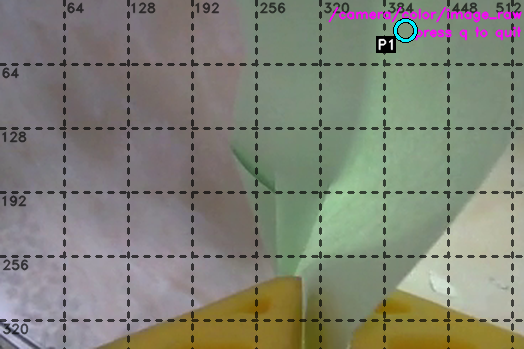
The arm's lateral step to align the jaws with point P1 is 0.016 metres right.
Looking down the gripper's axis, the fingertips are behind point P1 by 0.033 metres.
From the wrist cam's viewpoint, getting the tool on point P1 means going up.
